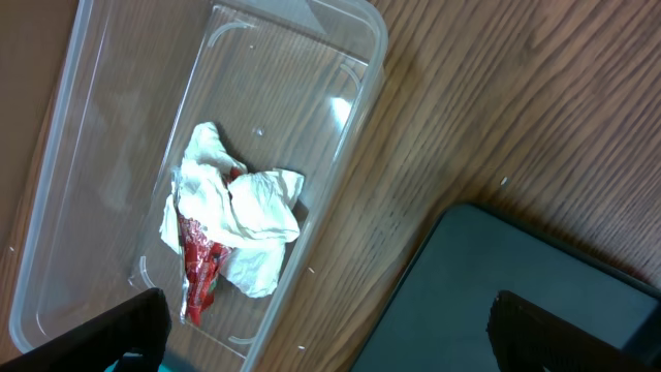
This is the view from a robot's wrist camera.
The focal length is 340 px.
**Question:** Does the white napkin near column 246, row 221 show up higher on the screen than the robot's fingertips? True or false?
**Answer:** True.

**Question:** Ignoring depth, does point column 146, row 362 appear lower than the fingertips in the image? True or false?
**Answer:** True.

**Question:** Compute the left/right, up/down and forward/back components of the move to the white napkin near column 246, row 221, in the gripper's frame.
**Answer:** 6.4 cm left / 6.3 cm down / 15.3 cm forward.

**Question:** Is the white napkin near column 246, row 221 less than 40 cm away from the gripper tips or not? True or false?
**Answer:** True.

